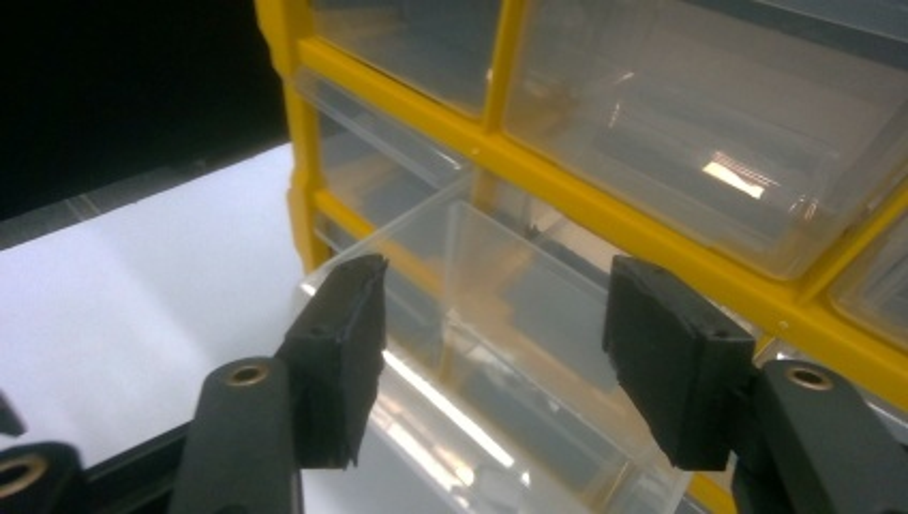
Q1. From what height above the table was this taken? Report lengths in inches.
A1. 12.3 inches

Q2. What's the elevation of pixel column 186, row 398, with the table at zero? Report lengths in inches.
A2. 0.0 inches

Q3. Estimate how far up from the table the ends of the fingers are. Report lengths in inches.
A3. 9.0 inches

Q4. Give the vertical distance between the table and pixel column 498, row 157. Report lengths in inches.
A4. 8.3 inches

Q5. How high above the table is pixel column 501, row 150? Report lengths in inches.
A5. 8.5 inches

